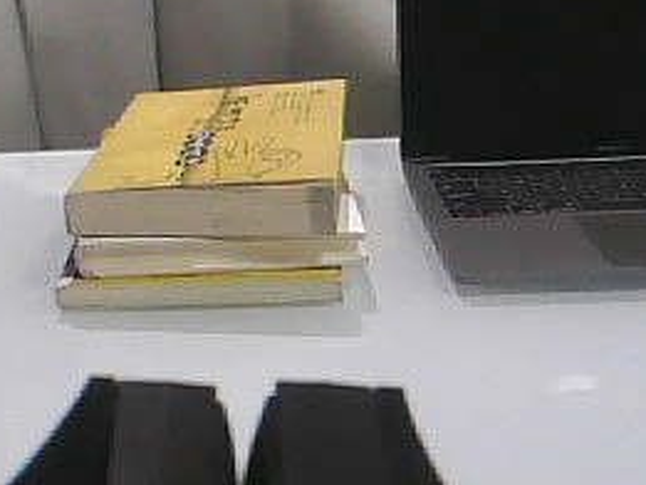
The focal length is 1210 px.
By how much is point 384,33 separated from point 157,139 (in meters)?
0.477

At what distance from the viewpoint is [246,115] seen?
0.758 m

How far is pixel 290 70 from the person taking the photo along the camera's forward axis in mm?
1209

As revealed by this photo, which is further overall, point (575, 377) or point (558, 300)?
point (558, 300)

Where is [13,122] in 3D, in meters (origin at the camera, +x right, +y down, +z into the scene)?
(-0.290, -0.113, 1.120)

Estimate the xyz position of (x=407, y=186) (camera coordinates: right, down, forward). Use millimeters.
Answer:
(57, -38, 824)

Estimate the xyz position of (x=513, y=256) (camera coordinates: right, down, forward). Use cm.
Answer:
(10.6, 0.7, 68.9)

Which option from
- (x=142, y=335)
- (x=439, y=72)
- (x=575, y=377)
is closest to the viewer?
(x=575, y=377)

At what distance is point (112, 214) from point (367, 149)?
31.2 centimetres

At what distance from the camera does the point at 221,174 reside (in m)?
0.652

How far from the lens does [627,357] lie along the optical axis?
594 mm

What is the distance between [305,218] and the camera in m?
0.638

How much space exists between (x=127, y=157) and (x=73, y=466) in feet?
1.989

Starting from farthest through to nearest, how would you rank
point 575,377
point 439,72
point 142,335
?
point 439,72
point 142,335
point 575,377

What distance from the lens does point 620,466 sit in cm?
50.4

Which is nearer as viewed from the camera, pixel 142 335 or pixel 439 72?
pixel 142 335

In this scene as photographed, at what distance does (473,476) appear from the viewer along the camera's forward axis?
0.496m

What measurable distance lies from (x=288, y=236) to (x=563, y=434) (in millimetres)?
187

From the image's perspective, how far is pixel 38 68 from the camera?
1.149 m

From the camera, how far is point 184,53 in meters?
1.217

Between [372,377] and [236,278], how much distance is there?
0.110 metres

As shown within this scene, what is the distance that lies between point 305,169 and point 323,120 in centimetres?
9.1
